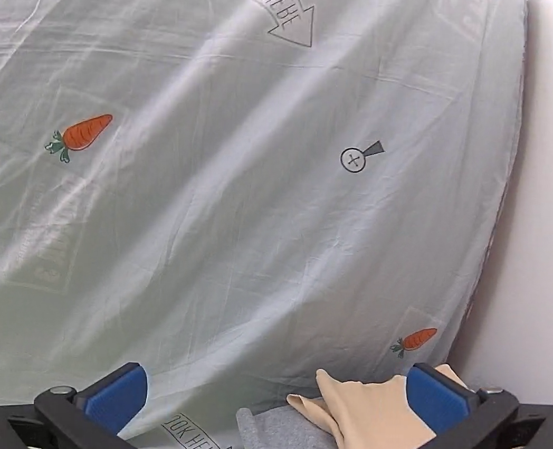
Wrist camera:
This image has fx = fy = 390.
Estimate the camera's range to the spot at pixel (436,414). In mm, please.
102
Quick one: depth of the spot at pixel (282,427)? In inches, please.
14.5
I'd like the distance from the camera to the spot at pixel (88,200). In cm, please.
37.7
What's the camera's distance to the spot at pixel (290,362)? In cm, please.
45.9
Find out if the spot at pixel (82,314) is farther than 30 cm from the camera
yes
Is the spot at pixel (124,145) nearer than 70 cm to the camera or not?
yes
